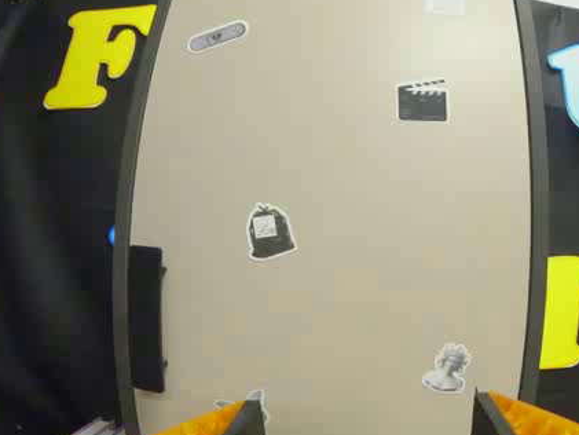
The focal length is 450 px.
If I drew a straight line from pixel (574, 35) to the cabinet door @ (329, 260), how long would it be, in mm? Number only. 1158
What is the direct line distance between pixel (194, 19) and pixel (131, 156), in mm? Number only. 170
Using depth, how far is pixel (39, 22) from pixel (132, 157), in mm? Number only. 1079
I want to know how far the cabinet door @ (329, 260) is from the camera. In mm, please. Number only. 364
